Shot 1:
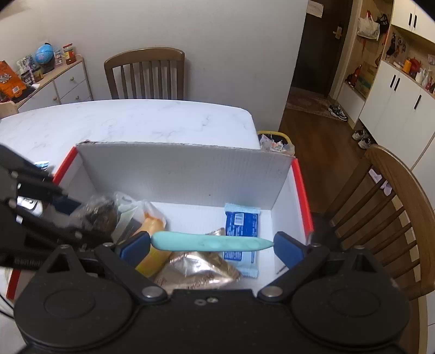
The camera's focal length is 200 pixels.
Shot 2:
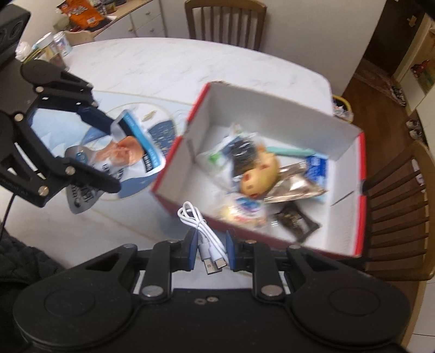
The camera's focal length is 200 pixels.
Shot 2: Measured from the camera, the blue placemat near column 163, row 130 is 0.40 m away.
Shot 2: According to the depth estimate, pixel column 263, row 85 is 0.44 m from the camera.
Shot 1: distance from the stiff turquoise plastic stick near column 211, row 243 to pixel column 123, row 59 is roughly 1.06 m
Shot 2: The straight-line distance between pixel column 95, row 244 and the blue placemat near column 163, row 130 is 0.27 m.
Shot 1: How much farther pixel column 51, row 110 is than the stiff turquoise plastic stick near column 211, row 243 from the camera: 0.34 m.
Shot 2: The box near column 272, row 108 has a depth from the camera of 0.32 m.
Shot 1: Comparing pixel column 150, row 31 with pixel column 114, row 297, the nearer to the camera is pixel column 114, row 297.
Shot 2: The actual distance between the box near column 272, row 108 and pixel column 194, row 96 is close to 0.20 m.
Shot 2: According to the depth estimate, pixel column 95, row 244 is 0.32 m from the camera.
